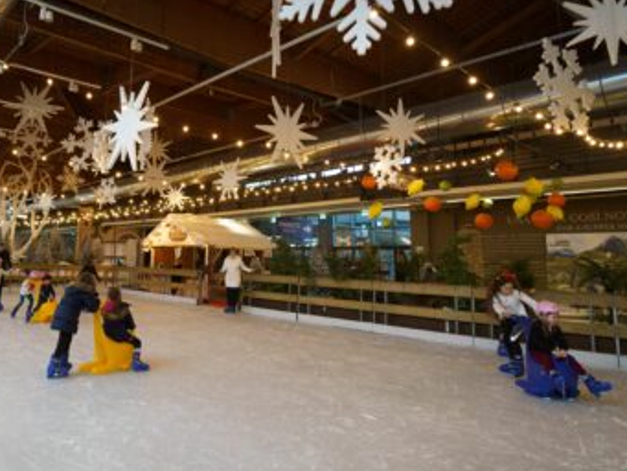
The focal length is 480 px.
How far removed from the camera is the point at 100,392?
4.08 metres

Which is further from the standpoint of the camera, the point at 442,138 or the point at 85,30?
the point at 442,138

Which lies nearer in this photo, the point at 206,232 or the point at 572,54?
the point at 572,54

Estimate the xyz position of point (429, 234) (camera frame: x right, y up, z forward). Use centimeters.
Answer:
(339, 12, 1613)

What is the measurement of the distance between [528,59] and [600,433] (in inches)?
298

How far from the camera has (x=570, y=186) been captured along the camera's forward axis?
489 inches

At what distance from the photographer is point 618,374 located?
650 centimetres

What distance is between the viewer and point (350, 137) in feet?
31.1

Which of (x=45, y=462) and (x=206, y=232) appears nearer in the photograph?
(x=45, y=462)

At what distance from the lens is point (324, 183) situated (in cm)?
1418

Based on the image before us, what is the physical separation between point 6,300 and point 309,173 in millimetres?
8389

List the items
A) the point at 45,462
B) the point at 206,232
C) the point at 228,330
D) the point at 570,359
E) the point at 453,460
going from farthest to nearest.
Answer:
the point at 206,232 > the point at 228,330 > the point at 570,359 > the point at 453,460 > the point at 45,462

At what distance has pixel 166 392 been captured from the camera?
14.0ft

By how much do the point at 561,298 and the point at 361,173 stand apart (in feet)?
21.5

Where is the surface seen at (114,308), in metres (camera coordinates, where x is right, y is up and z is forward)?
(-2.12, -0.77, 4.88)

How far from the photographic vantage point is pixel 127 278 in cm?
1637

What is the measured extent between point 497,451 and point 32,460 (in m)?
2.94

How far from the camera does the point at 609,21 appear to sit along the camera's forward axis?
157 inches

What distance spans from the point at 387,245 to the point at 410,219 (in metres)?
1.28

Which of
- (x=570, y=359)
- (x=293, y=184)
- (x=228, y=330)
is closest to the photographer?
(x=570, y=359)

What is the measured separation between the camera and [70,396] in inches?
154

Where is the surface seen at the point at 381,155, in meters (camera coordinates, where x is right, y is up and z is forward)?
(1.06, 1.38, 8.40)

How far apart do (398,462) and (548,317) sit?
8.77ft
